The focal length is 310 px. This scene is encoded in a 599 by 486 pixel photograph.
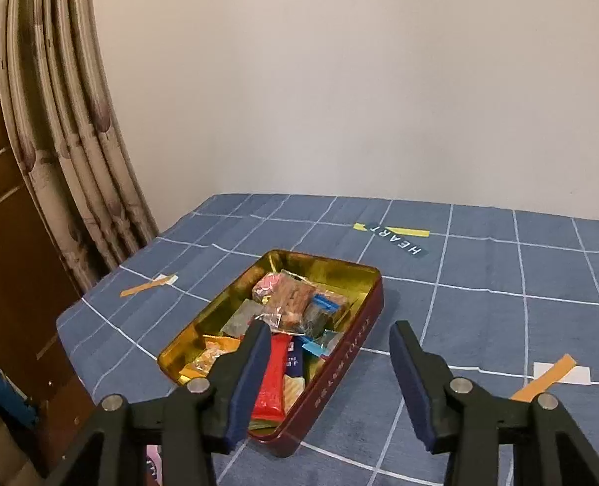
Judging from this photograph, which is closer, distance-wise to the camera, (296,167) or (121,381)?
(121,381)

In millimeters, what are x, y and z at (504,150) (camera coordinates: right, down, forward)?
(352, -166, 425)

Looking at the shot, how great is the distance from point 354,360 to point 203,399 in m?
0.264

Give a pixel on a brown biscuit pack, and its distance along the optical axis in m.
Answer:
(292, 297), 0.359 m

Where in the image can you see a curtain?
(62, 102)

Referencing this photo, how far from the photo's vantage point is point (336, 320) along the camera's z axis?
34.9 cm

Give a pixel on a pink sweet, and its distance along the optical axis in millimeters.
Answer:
[268, 285], 410 millimeters

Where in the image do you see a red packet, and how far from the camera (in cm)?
(273, 379), 27.2 cm

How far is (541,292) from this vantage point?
0.296 m

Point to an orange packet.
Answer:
(211,352)

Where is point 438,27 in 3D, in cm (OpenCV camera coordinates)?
(21.9, -36.0, 37.1)

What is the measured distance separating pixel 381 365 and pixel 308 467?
13.0 centimetres

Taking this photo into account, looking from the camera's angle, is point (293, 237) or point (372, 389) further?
point (293, 237)

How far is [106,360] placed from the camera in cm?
37.1

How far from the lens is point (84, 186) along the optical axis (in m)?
0.927

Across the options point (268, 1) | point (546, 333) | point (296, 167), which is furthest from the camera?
point (296, 167)

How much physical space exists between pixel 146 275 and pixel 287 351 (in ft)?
1.299

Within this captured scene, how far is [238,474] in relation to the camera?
0.215 m

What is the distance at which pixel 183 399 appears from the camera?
69 millimetres

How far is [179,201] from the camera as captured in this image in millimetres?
1014

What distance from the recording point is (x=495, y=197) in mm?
476

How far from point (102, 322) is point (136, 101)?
771mm
